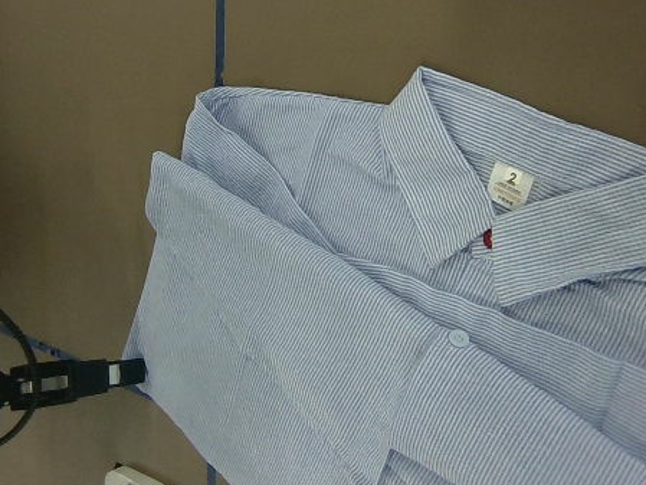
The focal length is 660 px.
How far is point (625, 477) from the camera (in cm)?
33.7
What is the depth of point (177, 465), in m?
0.590
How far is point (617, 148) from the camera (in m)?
0.358
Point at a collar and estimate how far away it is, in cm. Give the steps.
Pixel: (606, 210)
Edges: (495, 281), (555, 119)
Apparent size = √((555 − 495)² + (281 − 119)²) = 173 px
Physical size ≈ 10.2 cm
Depth = focal length × physical size ÷ apparent size = 660 × 10.2 ÷ 173 = 38.9 cm
